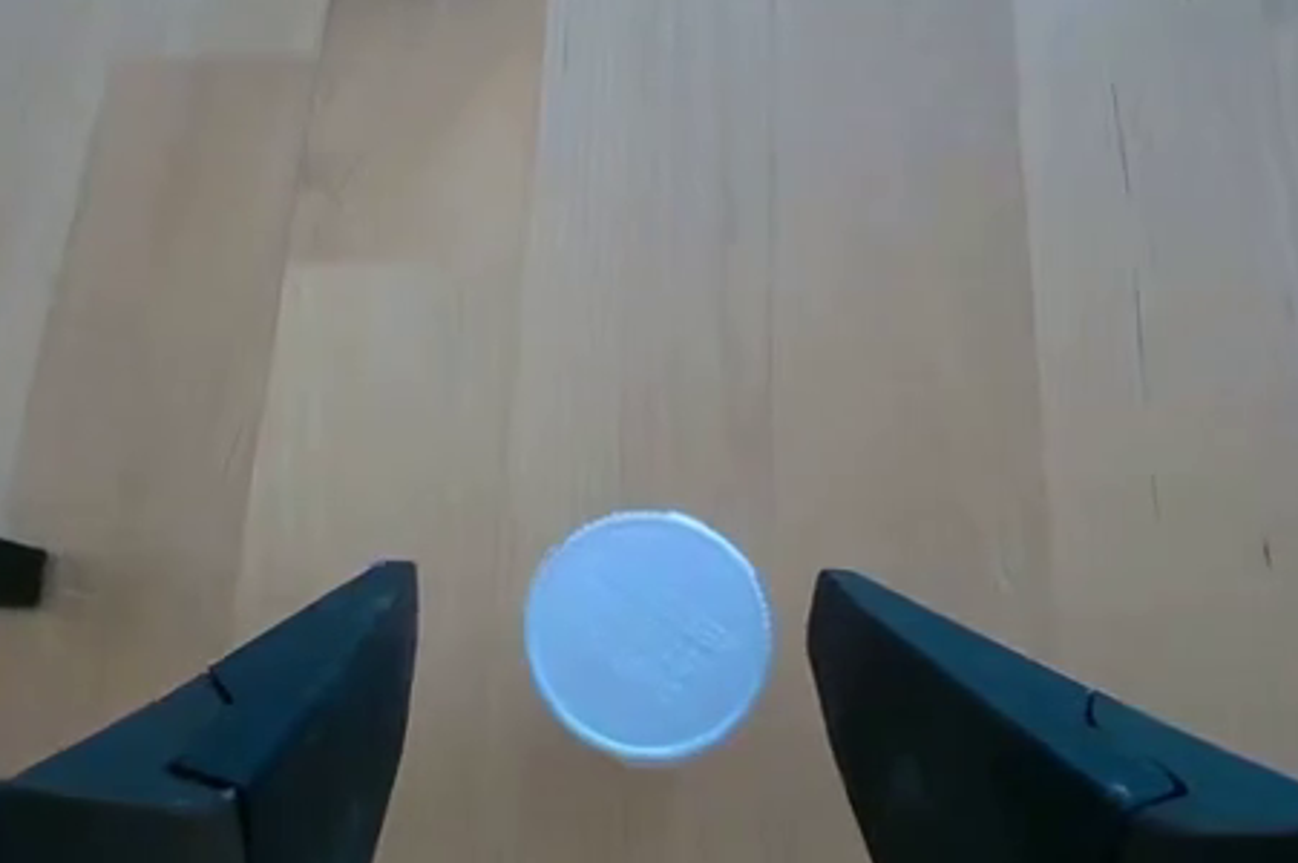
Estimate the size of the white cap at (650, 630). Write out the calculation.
Physical size ≈ 2.6 cm
Edges: (650, 513), (650, 760)
Size in the image = 760 − 513 = 247 px
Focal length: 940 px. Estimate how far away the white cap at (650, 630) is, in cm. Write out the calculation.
Distance = focal length × physical size ÷ size in the image = 940 × 2.6 ÷ 247 = 9.9 cm
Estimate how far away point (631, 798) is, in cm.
15.3
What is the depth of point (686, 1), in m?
0.19
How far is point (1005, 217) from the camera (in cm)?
17.4
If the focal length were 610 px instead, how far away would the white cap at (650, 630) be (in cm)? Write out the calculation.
Distance = focal length × physical size ÷ size in the image = 610 × 2.6 ÷ 247 = 6.4 cm
